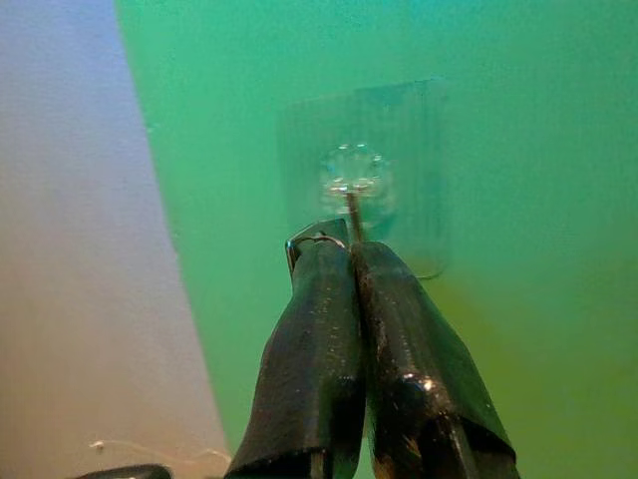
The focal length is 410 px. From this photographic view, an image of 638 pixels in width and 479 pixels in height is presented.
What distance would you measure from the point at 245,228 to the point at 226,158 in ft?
0.084

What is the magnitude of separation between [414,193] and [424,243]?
0.047 ft

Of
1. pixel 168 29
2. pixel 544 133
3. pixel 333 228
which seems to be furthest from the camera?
pixel 168 29

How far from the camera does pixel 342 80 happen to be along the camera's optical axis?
11.0cm

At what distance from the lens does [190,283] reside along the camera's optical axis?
0.180 meters

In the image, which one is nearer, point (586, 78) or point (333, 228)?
point (586, 78)

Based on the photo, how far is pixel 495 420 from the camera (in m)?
0.060

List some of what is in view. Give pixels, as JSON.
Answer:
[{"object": "metal key ring", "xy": [310, 240]}]

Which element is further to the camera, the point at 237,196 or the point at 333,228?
the point at 237,196

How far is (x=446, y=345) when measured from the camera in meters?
0.064

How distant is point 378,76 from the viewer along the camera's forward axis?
105mm

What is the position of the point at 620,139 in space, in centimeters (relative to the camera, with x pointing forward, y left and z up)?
(8.3, -6.2, 2.0)

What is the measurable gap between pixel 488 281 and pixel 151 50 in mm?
138

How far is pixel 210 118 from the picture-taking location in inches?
5.47

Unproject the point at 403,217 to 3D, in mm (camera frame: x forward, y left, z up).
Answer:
(113, -23, 5)

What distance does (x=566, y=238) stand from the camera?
9.3 cm

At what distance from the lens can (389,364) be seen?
60mm

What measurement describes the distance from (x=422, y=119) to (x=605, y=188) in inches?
1.71
